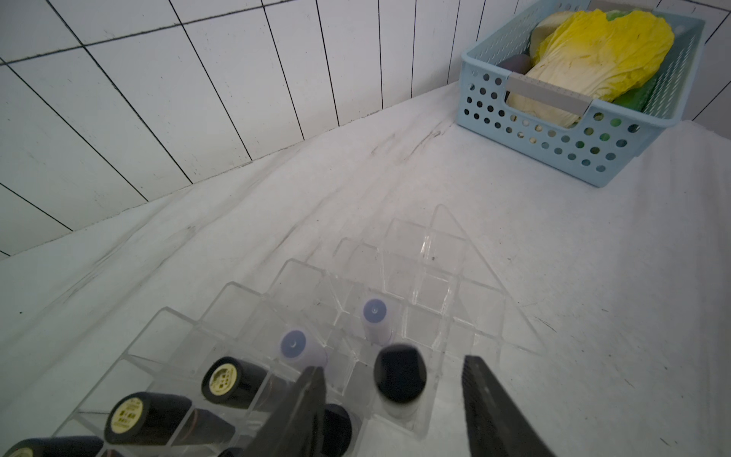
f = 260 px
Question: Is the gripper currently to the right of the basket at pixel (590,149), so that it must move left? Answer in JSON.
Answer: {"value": false}

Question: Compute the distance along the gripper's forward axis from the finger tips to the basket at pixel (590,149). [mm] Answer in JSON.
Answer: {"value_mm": 204}

